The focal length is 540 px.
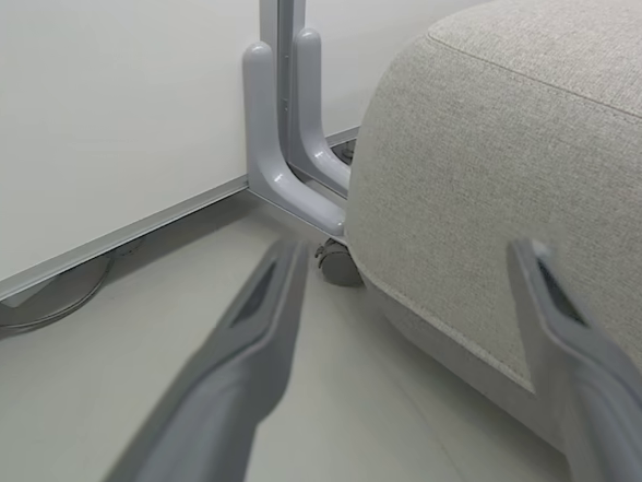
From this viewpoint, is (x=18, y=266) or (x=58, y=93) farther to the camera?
(x=18, y=266)

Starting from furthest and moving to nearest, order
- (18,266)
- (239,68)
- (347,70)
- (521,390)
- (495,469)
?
(347,70)
(239,68)
(18,266)
(495,469)
(521,390)

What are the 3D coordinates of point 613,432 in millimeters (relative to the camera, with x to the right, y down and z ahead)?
(34, 23, 59)

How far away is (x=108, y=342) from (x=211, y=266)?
0.463 feet

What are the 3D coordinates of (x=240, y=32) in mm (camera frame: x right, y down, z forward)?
(-83, -218, 571)

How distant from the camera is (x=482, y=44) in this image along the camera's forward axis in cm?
35.8

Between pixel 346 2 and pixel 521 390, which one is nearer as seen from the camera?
pixel 521 390

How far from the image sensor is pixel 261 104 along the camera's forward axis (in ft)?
2.086

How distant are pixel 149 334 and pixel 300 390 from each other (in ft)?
0.559

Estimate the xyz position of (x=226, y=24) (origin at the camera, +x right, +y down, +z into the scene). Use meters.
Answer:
(-0.095, -0.220, 0.556)

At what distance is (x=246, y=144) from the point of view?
2.162 feet

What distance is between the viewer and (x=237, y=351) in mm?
87

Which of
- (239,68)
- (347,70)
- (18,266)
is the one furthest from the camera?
(347,70)

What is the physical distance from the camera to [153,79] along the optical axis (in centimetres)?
53.3

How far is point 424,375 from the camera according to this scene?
54.6 centimetres

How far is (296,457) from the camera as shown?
48.1 cm

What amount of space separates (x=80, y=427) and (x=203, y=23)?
15.13 inches

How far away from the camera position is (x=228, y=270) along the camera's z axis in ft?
2.190

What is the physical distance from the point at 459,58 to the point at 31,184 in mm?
378

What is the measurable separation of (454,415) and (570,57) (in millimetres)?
346

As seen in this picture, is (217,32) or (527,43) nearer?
(527,43)

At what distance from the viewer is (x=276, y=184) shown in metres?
0.675

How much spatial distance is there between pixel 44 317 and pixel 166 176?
0.607 feet
